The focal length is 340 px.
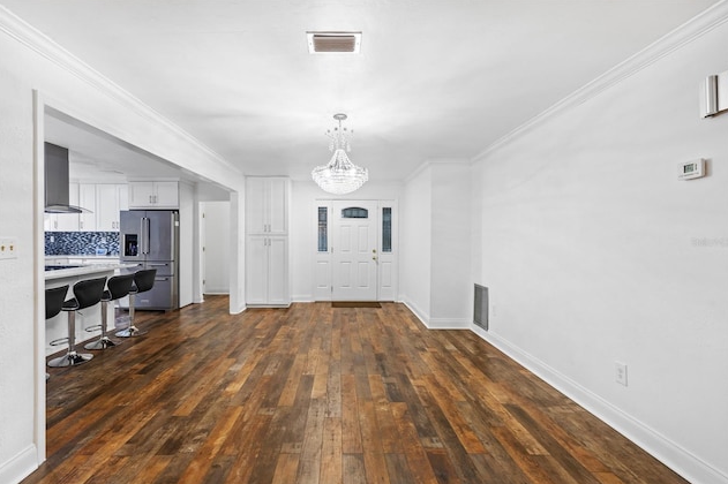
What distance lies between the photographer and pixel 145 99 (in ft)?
9.20

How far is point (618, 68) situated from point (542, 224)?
1411 mm

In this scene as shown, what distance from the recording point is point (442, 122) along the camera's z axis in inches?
133

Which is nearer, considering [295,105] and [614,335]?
[614,335]

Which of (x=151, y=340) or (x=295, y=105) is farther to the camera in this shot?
(x=151, y=340)

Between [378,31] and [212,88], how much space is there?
1442 mm

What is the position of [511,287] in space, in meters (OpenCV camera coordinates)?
(1.70, 0.52, 3.86)

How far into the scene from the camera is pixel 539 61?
222 centimetres

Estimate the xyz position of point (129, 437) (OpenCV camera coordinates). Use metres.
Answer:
(-1.54, 1.28, 2.20)

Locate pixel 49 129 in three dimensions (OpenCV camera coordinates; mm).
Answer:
(-3423, -1222, 3644)

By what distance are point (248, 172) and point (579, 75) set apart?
5.03 metres

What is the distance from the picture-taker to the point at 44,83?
2.02m

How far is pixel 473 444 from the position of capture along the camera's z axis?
7.03 ft

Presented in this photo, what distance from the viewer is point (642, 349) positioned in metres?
2.18

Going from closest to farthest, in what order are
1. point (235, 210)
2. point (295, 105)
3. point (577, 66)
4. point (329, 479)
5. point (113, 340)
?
point (329, 479)
point (577, 66)
point (295, 105)
point (113, 340)
point (235, 210)

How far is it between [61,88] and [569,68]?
3349 millimetres

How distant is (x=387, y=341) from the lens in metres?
4.32

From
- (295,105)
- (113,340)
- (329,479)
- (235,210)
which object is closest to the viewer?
(329,479)

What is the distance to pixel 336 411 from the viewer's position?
2.54m

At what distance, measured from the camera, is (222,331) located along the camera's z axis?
4.72 m

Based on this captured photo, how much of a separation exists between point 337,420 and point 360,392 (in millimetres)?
470

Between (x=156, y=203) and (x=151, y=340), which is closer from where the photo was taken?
(x=151, y=340)

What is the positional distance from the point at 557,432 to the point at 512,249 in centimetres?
202
